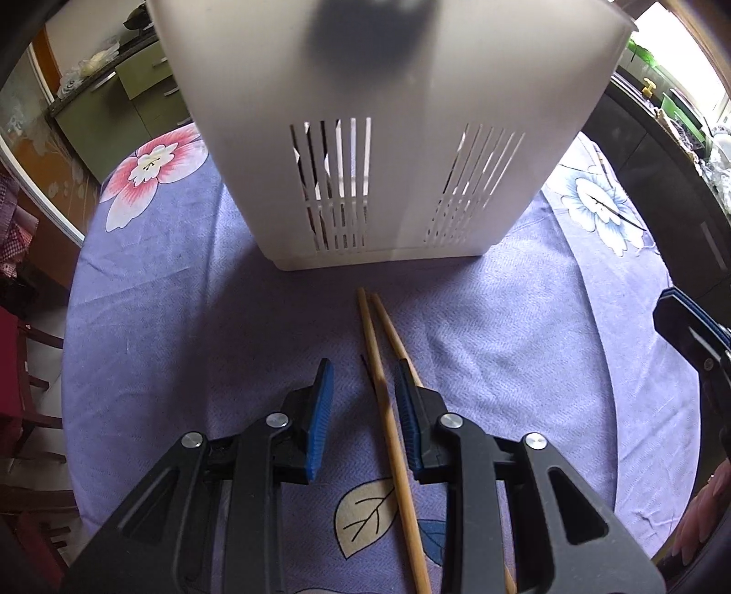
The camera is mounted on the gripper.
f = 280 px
Checking: how far is the white slotted utensil holder seen at column 389, row 136 from my camera right now? Answer: 3.0 inches.
What depth does the camera see the spot at column 262, row 167 at? Answer: 3.3 inches.
Give me the range from the camera to the spot at column 406, row 96. Answer: 2.5 inches.
Find the distance between the spot at column 230, row 276 and the camera. Answer: 6.2 inches.
What distance separates the spot at column 225, row 271 from the camera? Answer: 6.3 inches.
how far away is the spot at column 587, row 189 from the white slotted utensil holder seen at column 389, row 136 Answer: 10.5 inches.
how far is it the spot at column 401, row 305 to the spot at column 225, row 271 Answer: 4.3 inches.
Compared with the spot at column 406, row 105, is the spot at column 587, row 189 farther from the camera? Answer: Yes.
